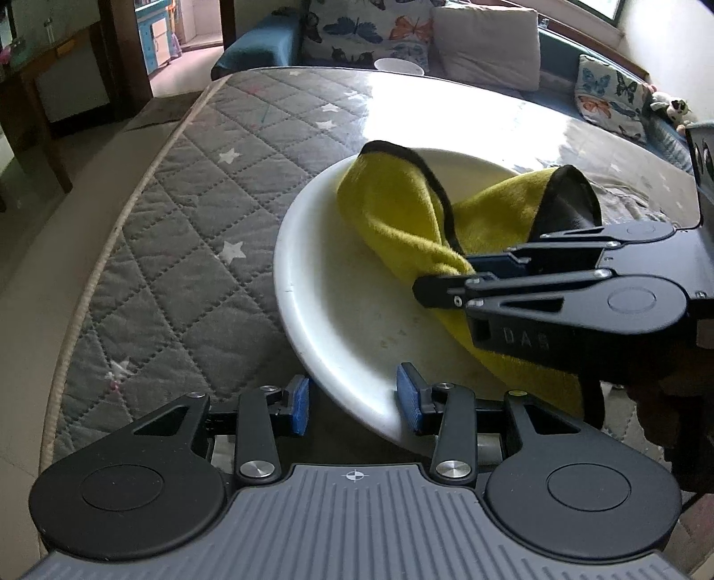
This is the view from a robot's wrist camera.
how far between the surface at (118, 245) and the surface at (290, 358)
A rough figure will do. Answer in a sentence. The surface at (118, 245) and the surface at (290, 358) sit about 18 centimetres from each other.
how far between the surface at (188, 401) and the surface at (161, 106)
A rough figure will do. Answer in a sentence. The surface at (188, 401) and the surface at (161, 106) sit about 237 centimetres from each other.
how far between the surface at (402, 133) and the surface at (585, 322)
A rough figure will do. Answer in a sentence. The surface at (402, 133) and the surface at (585, 322) sit about 32 centimetres from each other.
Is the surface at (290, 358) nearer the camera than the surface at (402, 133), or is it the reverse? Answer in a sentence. In the depth comparison of the surface at (290, 358) and the surface at (402, 133), the closer one is the surface at (290, 358).
